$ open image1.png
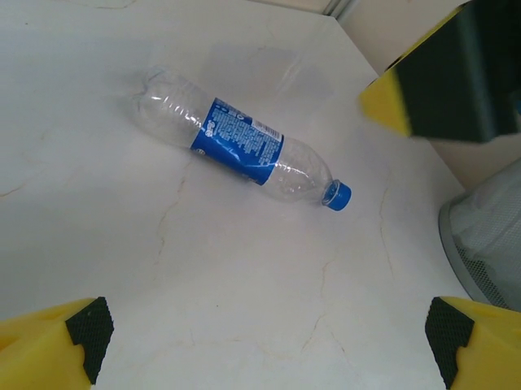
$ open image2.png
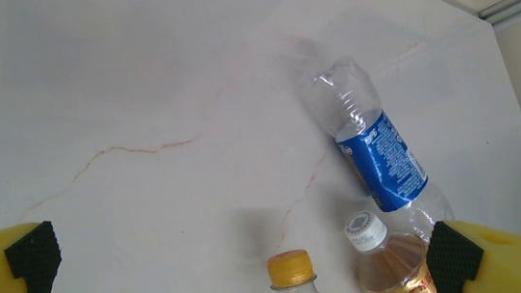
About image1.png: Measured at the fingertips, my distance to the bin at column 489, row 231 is 441 mm.
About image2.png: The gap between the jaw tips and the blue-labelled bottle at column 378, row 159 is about 264 mm.
